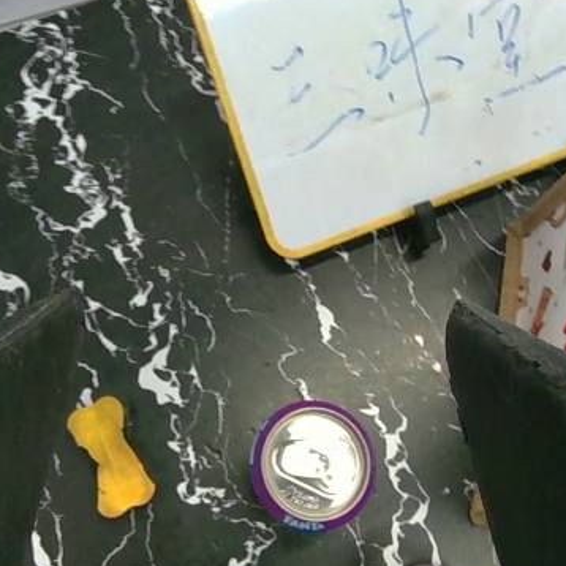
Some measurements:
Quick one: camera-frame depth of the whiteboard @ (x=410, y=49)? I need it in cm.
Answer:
43.4cm
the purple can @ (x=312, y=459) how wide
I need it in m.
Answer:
0.061m
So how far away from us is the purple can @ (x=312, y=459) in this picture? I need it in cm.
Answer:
30.9cm
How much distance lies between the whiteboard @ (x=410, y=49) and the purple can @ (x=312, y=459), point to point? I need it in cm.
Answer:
28.3cm
